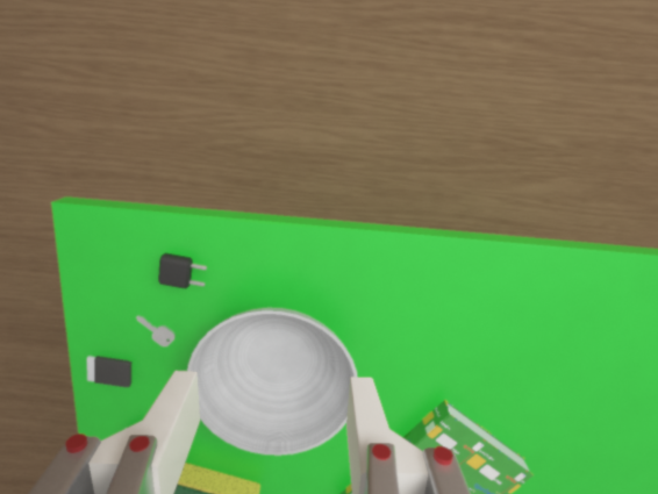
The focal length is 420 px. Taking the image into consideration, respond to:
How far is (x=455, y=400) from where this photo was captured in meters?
0.505

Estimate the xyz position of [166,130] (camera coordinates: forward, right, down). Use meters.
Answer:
(1.087, -0.423, -0.303)

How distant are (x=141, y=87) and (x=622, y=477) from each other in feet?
3.942

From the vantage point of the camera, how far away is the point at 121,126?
1082 millimetres

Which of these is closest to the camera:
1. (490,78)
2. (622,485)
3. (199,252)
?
(199,252)

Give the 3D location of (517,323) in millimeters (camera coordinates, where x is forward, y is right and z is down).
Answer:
(471, 207, 84)

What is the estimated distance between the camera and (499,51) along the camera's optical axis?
1033 mm

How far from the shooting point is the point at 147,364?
1.595 feet

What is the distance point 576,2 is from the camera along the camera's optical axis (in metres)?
1.000

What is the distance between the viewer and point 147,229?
43.2 centimetres

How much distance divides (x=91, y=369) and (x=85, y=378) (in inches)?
0.87

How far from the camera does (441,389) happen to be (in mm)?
500

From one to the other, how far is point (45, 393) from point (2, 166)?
2.411 ft

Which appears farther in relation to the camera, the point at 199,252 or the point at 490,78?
the point at 490,78

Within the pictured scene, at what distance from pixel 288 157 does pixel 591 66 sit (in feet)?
2.551

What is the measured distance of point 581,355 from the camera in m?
0.485
